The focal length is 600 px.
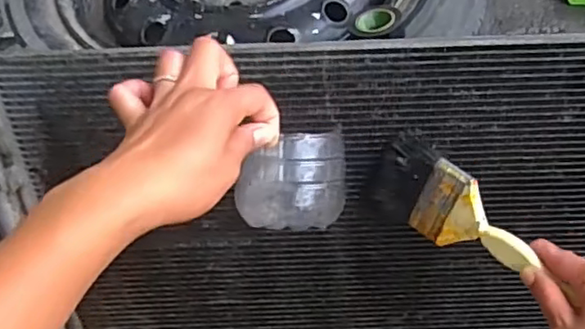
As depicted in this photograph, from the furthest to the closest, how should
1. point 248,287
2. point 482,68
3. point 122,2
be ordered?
point 122,2 > point 248,287 > point 482,68

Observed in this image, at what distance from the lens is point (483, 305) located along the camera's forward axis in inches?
22.59

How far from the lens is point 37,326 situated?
0.925 ft

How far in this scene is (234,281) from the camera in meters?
0.596

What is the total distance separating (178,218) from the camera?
13.48 inches

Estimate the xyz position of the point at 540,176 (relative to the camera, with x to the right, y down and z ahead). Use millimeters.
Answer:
(216, 10, 503)

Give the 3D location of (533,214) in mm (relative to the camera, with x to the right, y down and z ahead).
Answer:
(219, 46, 522)

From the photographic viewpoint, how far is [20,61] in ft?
1.712

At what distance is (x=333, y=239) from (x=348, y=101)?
13.4 centimetres

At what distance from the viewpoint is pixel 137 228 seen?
0.326 meters

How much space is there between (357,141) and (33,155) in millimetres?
275

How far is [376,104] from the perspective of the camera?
1.620 ft

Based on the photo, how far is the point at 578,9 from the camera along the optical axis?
0.844 meters

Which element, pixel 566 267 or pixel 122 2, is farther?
pixel 122 2

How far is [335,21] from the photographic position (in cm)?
65.1

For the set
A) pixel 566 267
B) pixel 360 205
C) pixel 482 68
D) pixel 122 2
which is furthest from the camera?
pixel 122 2

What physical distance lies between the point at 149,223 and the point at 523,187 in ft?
1.079

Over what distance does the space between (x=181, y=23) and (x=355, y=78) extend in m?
0.253

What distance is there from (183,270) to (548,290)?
1.112 feet

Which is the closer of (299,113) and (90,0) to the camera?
(299,113)

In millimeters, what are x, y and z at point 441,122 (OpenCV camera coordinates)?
(125, -35, 494)

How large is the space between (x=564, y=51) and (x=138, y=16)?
445 mm

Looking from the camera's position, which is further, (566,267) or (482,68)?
(482,68)
